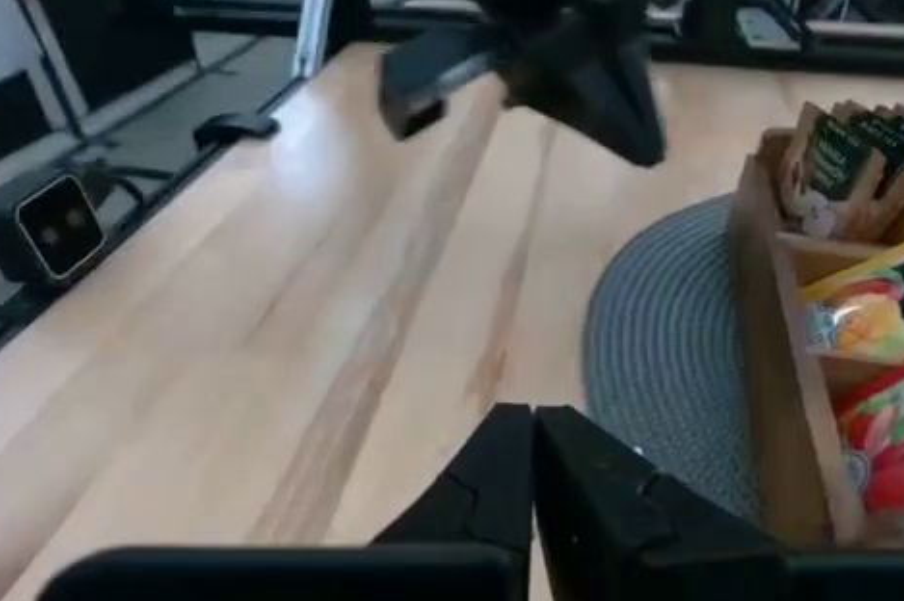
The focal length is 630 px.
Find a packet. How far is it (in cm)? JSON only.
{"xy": [833, 162], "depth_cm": 28.9}
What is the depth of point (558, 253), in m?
0.355
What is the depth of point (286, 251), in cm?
35.7
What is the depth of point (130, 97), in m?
2.491
